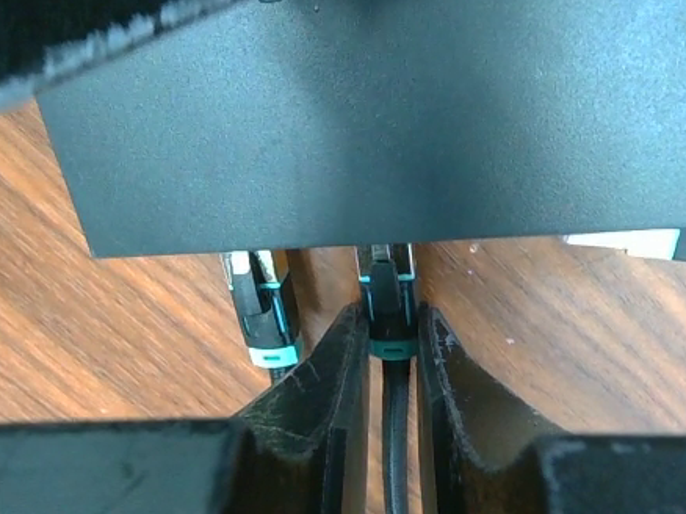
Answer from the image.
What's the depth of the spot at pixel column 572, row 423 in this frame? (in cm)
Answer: It's roughly 15.9 cm from the lens.
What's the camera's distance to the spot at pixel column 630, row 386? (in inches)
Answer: Maybe 5.9 in.
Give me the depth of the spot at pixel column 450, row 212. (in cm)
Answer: Approximately 10.6 cm.
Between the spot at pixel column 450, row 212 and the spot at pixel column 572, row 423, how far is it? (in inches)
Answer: ~3.3 in
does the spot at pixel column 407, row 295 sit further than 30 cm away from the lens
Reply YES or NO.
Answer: NO.
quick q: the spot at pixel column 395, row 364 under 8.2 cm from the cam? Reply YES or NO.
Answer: NO.
